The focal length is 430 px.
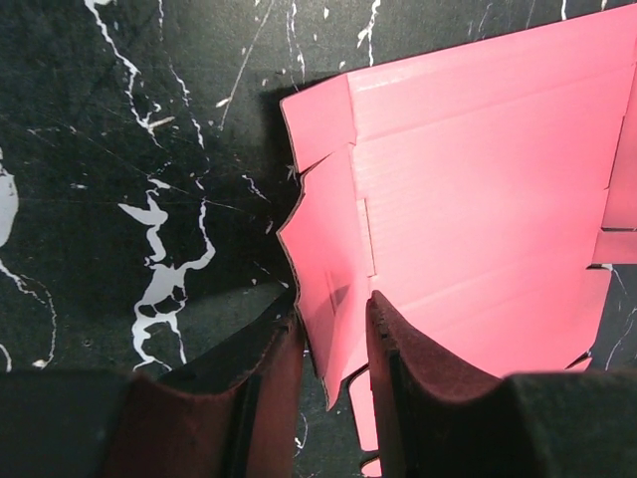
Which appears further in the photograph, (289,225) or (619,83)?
(619,83)

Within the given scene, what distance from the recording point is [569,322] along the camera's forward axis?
23.8cm

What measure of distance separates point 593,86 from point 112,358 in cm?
20.9

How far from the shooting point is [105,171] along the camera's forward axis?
0.408ft

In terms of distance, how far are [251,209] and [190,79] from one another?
1.72 inches

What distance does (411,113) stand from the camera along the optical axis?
0.14m

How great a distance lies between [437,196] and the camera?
165 millimetres

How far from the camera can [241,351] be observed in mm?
88

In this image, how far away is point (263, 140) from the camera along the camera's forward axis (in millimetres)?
135

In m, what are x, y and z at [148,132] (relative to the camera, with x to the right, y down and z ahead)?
(-0.047, -0.030, 0.123)

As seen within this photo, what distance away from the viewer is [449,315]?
198 mm

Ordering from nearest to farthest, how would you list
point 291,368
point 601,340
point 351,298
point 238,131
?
point 291,368
point 238,131
point 351,298
point 601,340

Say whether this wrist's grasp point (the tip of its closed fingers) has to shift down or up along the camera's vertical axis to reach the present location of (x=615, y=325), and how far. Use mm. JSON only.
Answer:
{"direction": "down", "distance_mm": 36}

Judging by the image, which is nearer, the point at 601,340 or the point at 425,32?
the point at 425,32

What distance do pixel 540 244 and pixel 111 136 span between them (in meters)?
0.18

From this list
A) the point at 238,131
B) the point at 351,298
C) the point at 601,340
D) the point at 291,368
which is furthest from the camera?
the point at 601,340

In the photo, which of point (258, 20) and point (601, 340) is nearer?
point (258, 20)

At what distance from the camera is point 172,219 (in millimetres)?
137

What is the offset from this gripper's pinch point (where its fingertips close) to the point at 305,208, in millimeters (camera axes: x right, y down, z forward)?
(-9, -28, -17)

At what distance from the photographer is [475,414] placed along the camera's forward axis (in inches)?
1.59

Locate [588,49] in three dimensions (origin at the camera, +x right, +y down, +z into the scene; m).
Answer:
(0.101, -0.071, 0.155)

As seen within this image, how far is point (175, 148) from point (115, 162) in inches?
0.66

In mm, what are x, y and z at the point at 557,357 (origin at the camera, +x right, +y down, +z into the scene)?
(145, 71, 250)

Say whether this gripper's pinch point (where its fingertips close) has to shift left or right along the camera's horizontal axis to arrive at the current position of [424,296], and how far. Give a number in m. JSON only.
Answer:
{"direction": "right", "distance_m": 0.041}

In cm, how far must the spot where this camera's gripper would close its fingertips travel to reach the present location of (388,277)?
3.4

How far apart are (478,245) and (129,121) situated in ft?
0.46

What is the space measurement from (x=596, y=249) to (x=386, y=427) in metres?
0.18
